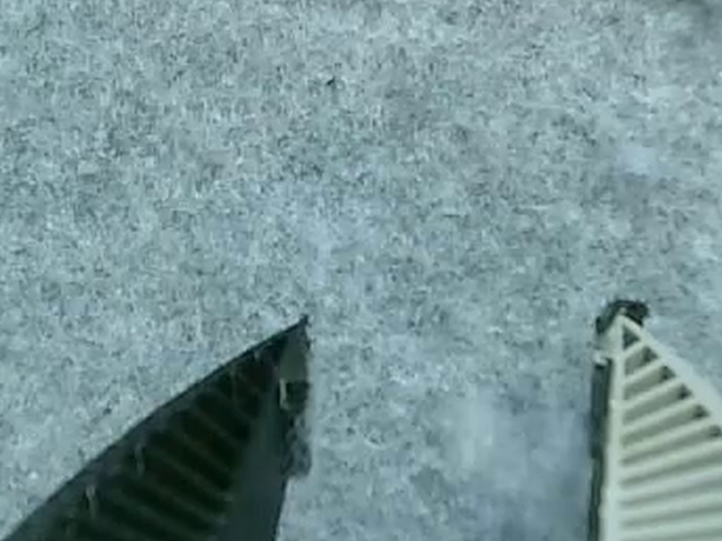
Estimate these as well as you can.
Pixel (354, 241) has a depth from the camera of 15 cm.
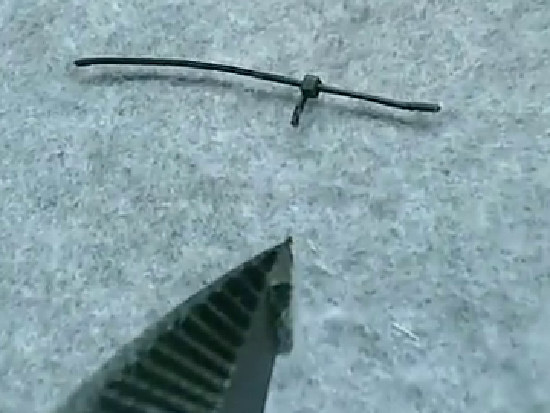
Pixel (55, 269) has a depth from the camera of 20 cm.
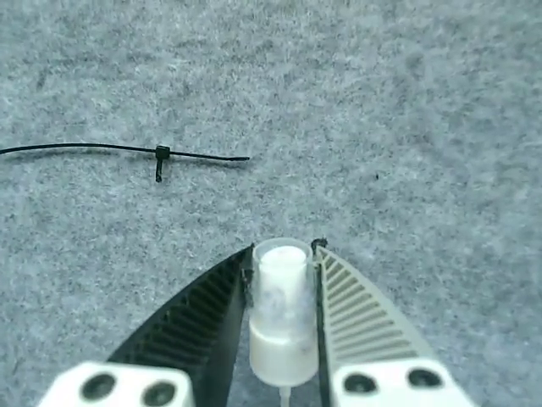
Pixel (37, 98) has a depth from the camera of 16 cm.
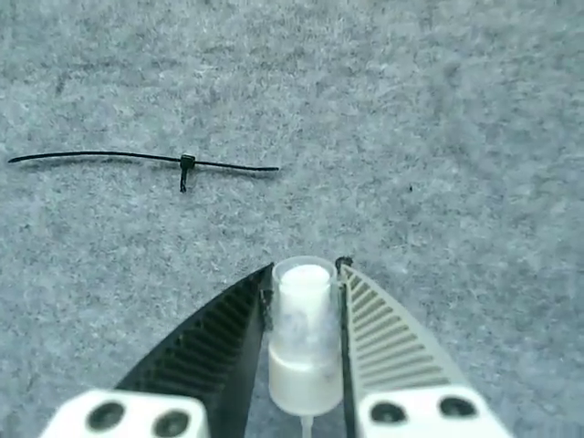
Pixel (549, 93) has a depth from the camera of 13 cm.
